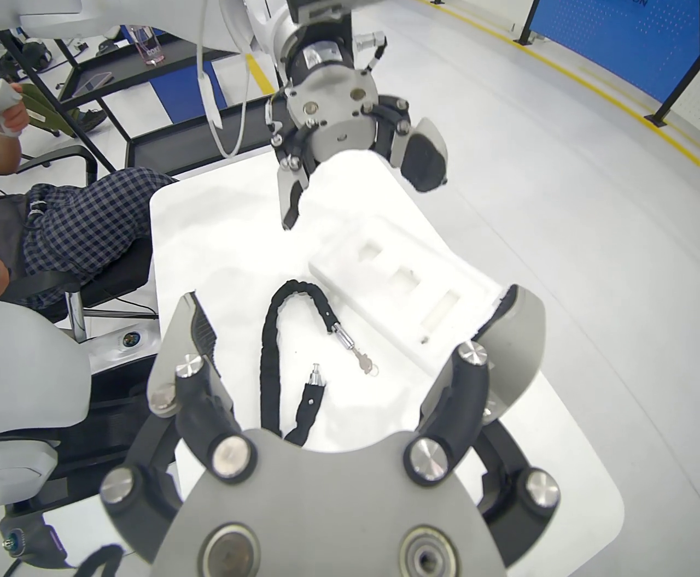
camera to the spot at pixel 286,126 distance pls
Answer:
21.0 centimetres
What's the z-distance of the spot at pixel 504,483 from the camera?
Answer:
7.1 centimetres
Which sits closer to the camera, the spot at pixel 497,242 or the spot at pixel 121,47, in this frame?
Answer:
the spot at pixel 121,47
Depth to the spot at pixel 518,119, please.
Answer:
180.4 centimetres
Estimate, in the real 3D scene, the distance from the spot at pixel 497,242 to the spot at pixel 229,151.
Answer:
130.7 centimetres
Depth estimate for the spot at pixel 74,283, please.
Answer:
60.9 centimetres
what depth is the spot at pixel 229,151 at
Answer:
103.8 centimetres
